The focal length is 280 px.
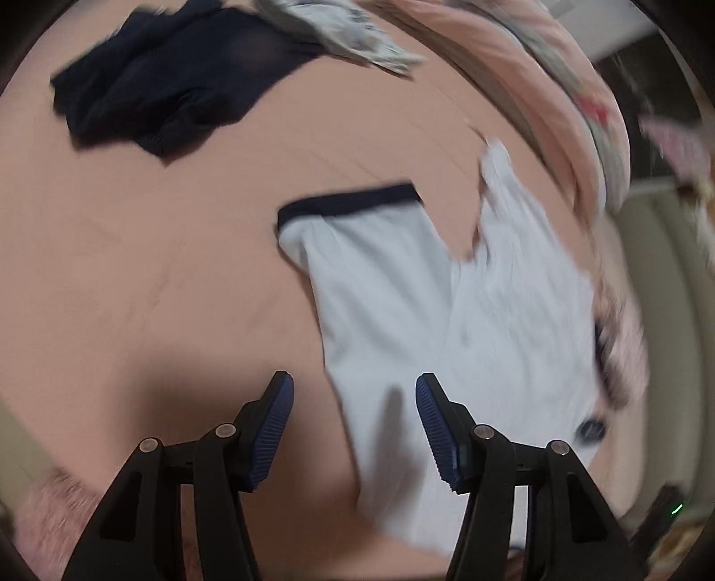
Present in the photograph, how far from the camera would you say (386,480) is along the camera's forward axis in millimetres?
136

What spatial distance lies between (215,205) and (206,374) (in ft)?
0.285

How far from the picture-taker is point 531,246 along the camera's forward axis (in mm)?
301

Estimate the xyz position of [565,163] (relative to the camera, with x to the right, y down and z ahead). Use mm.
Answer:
(600, -399, 525)

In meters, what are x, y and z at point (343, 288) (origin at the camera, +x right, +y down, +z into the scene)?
(-0.005, -0.009, 0.145)

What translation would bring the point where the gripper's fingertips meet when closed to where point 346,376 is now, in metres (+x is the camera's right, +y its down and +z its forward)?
(-0.003, 0.002, 0.010)

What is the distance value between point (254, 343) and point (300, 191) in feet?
0.310

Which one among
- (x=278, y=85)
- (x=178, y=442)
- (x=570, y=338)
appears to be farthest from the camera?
(x=570, y=338)

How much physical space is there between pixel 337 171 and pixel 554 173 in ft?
2.584

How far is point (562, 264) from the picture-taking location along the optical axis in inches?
14.46

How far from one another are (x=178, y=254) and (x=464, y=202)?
25.5 cm

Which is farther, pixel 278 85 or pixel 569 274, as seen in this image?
pixel 569 274

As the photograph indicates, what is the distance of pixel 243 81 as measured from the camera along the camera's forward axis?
132 millimetres

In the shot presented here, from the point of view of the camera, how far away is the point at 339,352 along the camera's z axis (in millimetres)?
142

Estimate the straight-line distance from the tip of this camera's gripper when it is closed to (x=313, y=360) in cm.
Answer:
2.2

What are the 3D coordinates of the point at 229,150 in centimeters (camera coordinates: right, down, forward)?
(-7.7, -9.6, 14.0)

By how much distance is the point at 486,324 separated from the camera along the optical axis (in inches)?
8.05

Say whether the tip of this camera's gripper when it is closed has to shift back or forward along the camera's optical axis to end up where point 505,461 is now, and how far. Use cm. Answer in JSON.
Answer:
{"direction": "back", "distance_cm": 7.3}

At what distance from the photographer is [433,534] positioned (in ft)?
0.459

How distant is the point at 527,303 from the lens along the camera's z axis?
0.247 meters

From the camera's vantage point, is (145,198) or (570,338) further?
(570,338)

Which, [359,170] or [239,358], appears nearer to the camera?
[239,358]

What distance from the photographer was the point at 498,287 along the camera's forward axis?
22.5cm

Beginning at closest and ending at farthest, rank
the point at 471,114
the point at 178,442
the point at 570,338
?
the point at 178,442 < the point at 570,338 < the point at 471,114

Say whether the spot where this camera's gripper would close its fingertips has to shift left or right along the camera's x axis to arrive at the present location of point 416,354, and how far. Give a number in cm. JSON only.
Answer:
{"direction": "right", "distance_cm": 3.8}

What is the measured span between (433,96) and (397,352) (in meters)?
0.389
